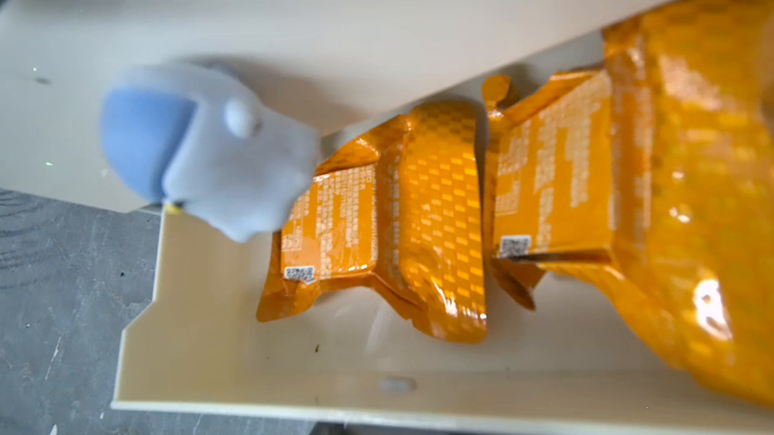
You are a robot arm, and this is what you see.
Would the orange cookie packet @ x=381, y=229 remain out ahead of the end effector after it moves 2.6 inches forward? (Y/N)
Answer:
N
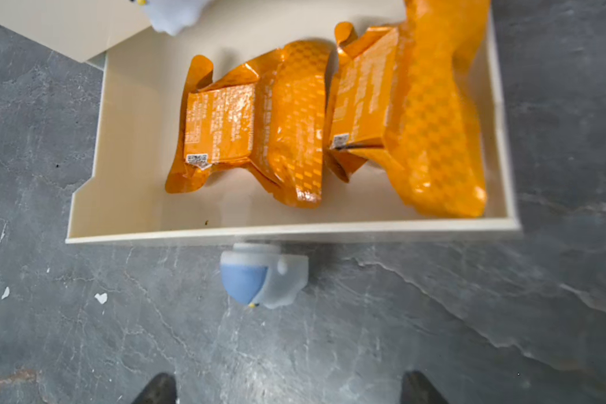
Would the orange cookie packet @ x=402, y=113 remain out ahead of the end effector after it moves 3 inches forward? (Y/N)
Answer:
N
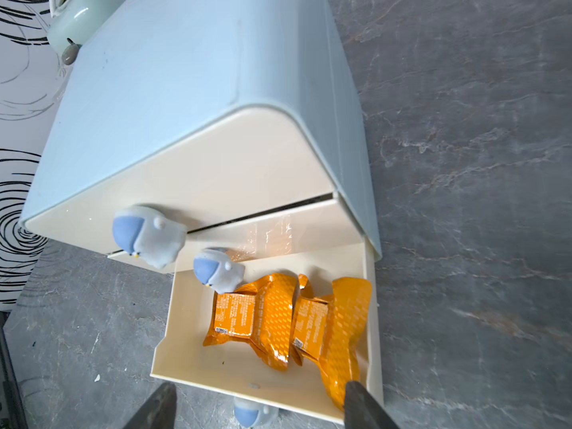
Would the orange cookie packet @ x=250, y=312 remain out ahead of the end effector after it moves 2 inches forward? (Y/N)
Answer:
Y
